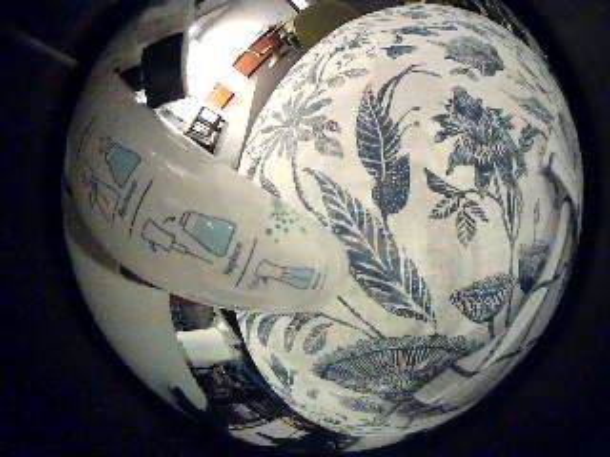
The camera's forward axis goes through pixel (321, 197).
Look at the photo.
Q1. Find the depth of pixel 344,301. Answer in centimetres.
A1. 7.5

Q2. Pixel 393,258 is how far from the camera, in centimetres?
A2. 7.0

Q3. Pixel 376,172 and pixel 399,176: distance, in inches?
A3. 0.6

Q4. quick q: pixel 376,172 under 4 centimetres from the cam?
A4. no

